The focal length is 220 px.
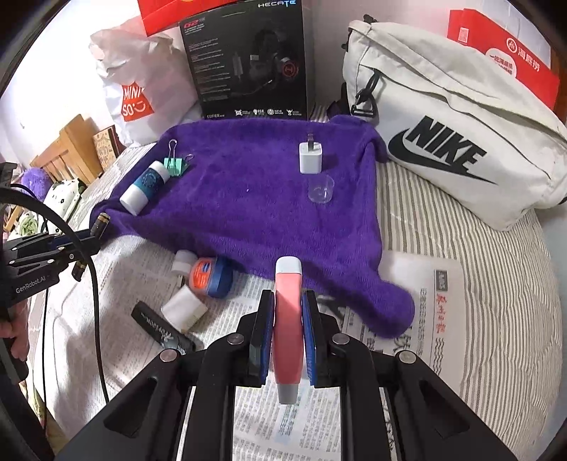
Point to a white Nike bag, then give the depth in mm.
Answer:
(457,121), 153 mm

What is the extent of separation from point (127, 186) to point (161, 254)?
0.449ft

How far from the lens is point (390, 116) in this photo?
0.679ft

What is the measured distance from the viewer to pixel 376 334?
0.497ft

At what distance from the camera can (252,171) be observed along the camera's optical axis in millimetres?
263

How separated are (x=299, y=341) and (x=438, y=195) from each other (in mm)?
253

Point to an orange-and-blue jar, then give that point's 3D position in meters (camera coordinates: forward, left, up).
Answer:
(209, 273), at (0.173, 0.066, -0.027)

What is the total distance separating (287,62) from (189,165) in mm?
221

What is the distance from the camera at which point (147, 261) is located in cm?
20.8

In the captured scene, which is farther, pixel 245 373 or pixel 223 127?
pixel 223 127

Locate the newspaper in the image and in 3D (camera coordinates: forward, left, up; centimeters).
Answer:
[248, 418], at (12.1, 3.0, -13.3)

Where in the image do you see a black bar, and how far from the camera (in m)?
[161, 332], 0.154 m

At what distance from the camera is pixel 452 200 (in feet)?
0.732

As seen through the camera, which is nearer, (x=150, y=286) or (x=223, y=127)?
(x=150, y=286)

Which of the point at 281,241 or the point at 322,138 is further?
the point at 322,138

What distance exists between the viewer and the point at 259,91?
0.305 meters

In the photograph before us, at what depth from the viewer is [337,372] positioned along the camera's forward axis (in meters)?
0.064

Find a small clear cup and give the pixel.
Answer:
(321, 190)

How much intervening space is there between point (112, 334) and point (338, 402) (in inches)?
8.98

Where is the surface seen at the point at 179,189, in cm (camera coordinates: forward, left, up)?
(26.0, 14.5, 6.8)

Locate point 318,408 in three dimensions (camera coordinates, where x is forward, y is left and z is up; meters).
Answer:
(0.124, -0.022, -0.123)

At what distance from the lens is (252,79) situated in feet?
0.940
